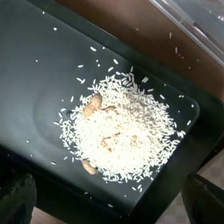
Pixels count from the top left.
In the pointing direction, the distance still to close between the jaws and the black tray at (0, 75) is 14.8 cm.
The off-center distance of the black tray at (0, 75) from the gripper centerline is 11.8 cm left.
